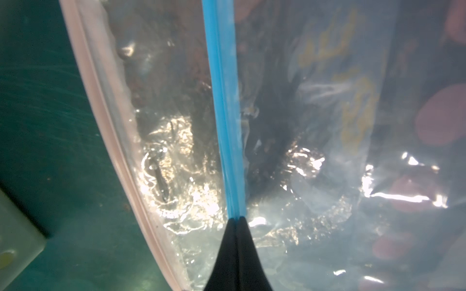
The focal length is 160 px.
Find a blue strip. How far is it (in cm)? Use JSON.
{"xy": [232, 168], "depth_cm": 9.2}
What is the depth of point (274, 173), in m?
0.091
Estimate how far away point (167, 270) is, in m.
0.129
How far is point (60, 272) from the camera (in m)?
0.154
